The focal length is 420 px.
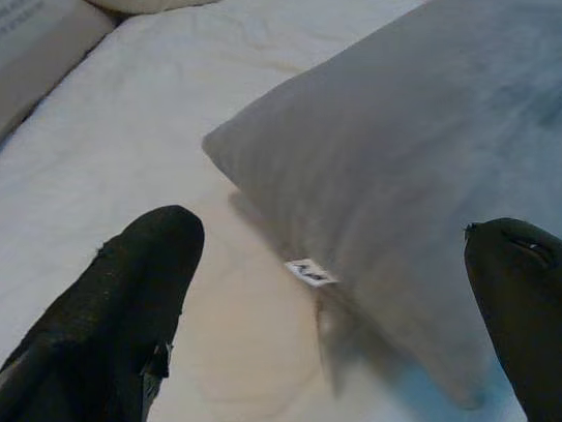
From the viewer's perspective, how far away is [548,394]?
0.067 meters

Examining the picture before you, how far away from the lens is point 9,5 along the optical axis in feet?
2.039

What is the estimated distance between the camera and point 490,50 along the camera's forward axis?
0.228 metres

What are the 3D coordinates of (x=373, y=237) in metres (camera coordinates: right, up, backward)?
(0.048, -0.014, -0.221)

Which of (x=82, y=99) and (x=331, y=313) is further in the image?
(x=82, y=99)

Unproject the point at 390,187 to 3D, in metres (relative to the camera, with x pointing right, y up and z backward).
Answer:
(0.056, 0.012, -0.215)

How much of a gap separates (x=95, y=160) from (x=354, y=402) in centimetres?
38.7

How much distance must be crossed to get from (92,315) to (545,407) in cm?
7.3

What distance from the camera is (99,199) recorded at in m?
0.428

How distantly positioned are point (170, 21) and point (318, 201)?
0.746 m

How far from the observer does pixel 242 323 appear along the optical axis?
0.293 meters

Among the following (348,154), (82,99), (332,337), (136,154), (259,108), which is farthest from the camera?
(82,99)

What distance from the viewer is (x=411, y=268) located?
200mm

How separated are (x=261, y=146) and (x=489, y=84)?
157mm

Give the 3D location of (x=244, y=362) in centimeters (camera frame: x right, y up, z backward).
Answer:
(-2.3, -9.7, -27.4)

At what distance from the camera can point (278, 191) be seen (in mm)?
296

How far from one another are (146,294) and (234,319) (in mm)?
232

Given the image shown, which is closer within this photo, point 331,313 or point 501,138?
point 501,138

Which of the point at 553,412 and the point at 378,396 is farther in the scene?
the point at 378,396

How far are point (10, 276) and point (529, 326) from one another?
1.305 ft

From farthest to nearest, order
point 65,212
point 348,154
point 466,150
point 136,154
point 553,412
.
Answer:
1. point 136,154
2. point 65,212
3. point 348,154
4. point 466,150
5. point 553,412

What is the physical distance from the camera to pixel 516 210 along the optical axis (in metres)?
0.188

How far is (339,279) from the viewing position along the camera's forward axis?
255mm
